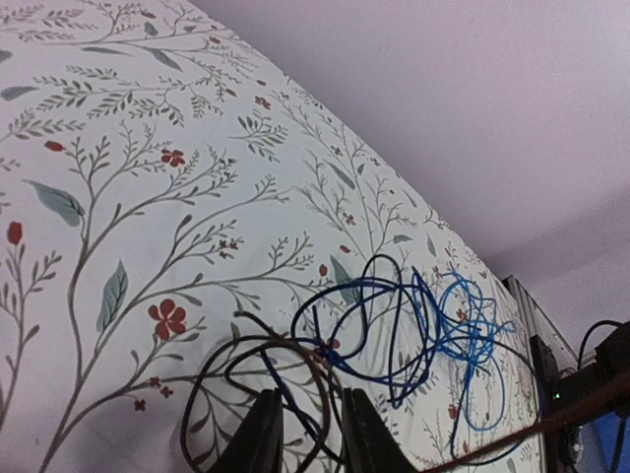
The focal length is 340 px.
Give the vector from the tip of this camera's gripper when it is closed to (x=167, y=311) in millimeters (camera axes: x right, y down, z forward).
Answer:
(-55, -22, 23)

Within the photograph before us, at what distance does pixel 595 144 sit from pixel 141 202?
0.491m

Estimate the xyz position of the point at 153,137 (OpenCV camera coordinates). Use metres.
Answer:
(-0.087, -0.051, 0.164)

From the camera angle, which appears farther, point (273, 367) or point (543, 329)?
point (543, 329)

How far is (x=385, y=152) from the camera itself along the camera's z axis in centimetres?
41.2

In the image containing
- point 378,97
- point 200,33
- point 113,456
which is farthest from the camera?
point 378,97

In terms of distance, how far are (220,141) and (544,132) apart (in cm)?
37.9

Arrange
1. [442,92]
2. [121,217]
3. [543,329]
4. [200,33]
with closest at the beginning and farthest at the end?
[121,217] → [200,33] → [442,92] → [543,329]

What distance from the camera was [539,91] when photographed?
0.316m

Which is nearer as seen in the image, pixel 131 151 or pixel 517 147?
pixel 131 151

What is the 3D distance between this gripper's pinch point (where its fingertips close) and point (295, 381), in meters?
0.040

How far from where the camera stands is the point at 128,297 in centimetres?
10.9

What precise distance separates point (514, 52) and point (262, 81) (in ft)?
0.955

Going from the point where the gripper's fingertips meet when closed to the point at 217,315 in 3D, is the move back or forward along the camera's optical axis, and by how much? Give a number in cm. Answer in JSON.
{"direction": "forward", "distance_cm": 3.5}

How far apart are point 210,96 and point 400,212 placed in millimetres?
194

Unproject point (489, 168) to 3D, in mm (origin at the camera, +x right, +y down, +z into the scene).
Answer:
(225, -81, 379)

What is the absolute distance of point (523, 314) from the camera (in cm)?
38.1

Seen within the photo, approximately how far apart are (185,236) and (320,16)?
1.137ft

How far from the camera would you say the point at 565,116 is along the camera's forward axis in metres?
0.318

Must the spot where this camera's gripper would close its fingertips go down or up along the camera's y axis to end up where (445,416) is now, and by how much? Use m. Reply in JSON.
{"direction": "down", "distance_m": 0.061}

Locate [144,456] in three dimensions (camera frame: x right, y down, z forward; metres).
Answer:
(-0.052, 0.070, 0.079)

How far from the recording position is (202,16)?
1.050ft

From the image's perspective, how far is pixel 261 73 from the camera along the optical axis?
1.007ft

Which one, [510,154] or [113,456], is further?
[510,154]

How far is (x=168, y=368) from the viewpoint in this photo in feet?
0.339

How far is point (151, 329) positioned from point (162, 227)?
48mm

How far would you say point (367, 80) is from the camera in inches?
14.78
